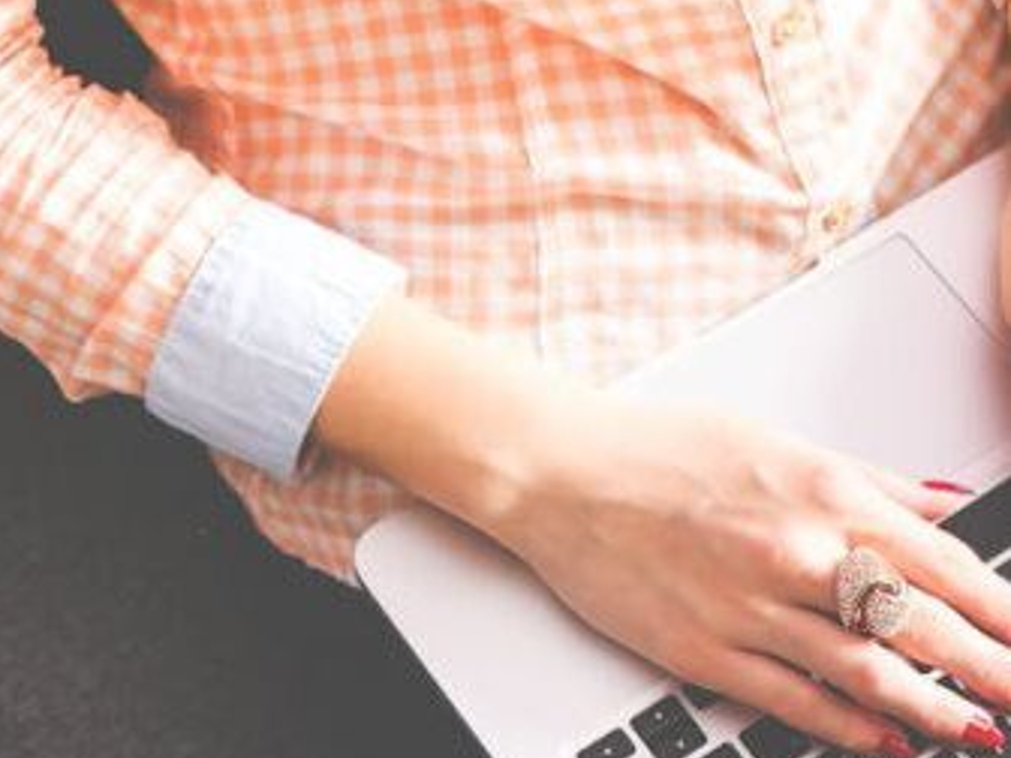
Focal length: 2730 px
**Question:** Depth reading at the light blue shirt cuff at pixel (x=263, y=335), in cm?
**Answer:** around 86 cm

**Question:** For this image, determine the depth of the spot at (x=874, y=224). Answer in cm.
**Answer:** around 88 cm

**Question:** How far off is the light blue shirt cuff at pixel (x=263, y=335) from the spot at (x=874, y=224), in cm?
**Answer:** around 20 cm

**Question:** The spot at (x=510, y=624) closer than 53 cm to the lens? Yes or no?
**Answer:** no

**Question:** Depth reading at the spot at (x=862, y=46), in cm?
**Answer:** around 87 cm

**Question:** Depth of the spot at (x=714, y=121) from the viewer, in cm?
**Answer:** around 87 cm

